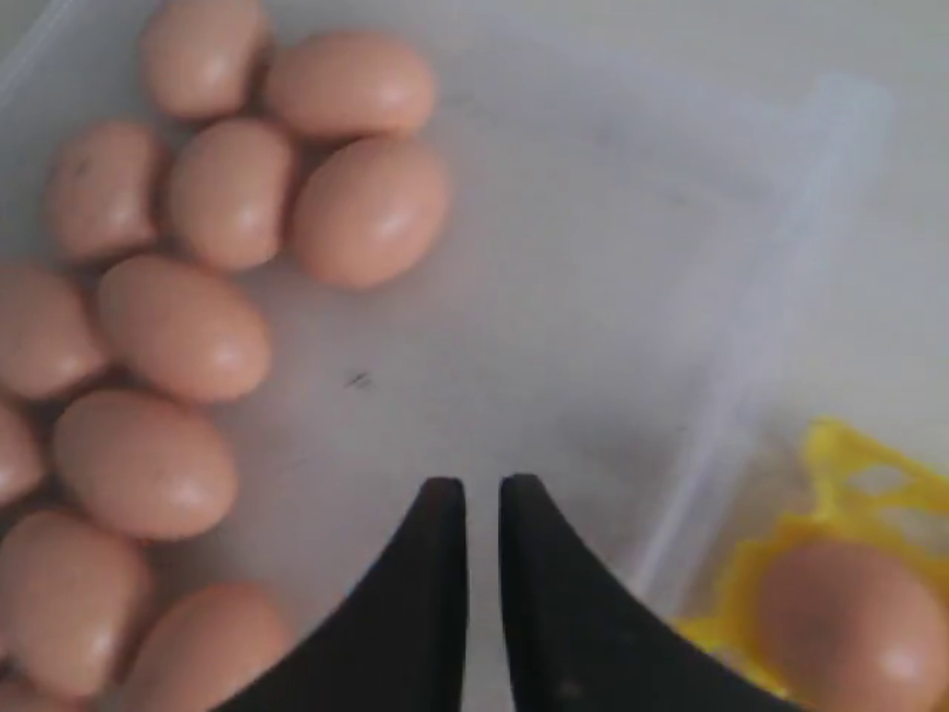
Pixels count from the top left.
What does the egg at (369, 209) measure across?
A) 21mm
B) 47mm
B
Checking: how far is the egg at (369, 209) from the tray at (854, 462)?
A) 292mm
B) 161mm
B
